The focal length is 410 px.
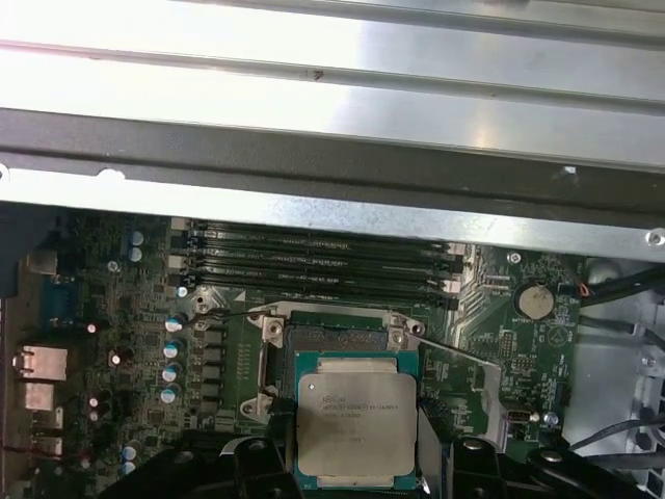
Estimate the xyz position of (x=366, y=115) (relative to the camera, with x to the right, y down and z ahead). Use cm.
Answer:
(2.2, -8.8, 25.8)

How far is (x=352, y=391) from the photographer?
149 millimetres

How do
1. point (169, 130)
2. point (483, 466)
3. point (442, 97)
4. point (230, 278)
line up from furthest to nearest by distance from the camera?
point (442, 97), point (230, 278), point (483, 466), point (169, 130)

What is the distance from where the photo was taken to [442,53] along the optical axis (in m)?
0.255

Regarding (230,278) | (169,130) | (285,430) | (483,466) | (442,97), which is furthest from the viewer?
(442,97)

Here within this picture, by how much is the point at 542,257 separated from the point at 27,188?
0.246 m

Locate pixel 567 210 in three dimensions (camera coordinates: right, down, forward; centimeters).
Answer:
(5.1, -1.0, 8.8)

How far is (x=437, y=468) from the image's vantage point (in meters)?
0.117

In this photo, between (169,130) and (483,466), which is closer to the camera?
(169,130)

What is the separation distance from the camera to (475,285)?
0.794 ft

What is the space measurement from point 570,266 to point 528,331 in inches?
1.80

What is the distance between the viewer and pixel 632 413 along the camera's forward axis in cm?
26.5

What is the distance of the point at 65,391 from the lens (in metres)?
0.223

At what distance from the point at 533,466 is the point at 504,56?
240mm

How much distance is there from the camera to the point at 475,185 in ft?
0.280

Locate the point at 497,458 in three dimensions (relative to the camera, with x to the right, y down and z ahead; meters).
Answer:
(0.045, 0.055, 0.109)

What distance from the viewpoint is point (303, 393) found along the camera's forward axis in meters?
0.148

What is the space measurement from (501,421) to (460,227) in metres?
0.201

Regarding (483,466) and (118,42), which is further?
(118,42)

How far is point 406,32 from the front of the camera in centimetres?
25.5

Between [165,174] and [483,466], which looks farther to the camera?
[483,466]

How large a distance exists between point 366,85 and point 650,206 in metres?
0.203

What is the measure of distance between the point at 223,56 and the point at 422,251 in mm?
171
